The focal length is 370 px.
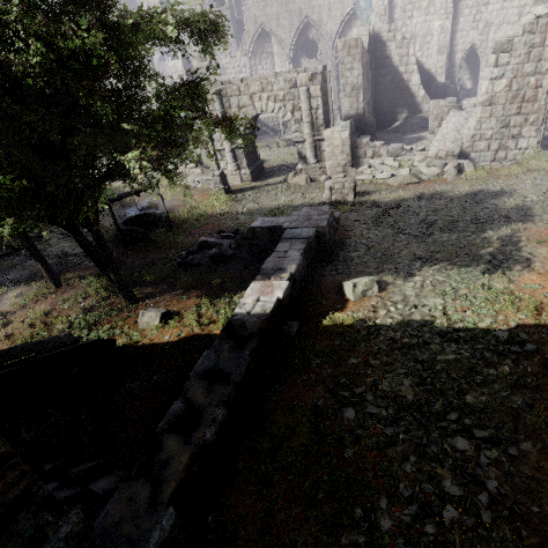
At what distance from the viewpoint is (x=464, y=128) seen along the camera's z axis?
1841 centimetres

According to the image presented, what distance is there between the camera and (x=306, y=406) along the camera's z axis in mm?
6029

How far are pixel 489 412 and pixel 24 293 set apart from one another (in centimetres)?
1366

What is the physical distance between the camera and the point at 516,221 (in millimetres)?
11193

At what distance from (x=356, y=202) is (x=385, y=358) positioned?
10.0 meters

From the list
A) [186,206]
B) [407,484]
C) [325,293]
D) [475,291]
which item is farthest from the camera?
[186,206]

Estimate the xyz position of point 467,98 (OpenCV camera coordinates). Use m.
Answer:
(17.29, -15.42, 32.92)

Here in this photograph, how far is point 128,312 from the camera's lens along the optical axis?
10064 millimetres

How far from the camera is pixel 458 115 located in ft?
64.3

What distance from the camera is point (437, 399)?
5580 mm

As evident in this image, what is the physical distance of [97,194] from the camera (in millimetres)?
7218

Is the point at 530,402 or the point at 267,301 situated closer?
the point at 530,402

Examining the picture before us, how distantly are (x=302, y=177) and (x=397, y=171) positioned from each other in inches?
195

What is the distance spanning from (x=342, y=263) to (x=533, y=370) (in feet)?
19.3

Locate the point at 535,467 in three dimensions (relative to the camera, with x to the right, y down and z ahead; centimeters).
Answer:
(341, 252, 432)

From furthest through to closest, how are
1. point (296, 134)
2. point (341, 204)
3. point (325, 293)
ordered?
point (296, 134) > point (341, 204) > point (325, 293)

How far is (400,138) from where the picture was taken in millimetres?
23520

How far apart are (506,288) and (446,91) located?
85.8 ft

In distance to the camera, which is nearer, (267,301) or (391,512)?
(391,512)

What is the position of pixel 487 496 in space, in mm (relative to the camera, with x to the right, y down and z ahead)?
(2614, 2722, 4083)

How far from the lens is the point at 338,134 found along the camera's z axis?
18.8 metres

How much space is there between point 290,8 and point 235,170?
2163 centimetres

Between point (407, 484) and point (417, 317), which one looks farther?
point (417, 317)
